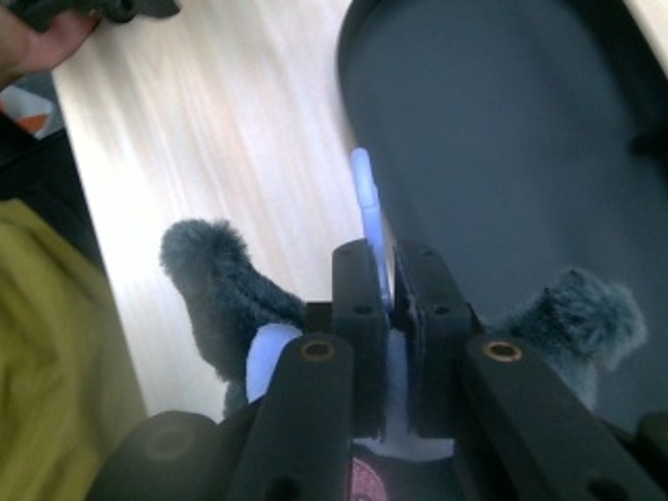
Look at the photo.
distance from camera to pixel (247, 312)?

Roughly 10.4 centimeters.

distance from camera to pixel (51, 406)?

Roughly 31.8 centimeters.

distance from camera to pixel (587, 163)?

Roughly 24.5 centimeters.

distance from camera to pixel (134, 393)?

Roughly 33.2 centimeters.

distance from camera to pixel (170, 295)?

Roughly 27.3 centimeters.

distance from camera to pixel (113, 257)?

Roughly 28.1 centimeters.

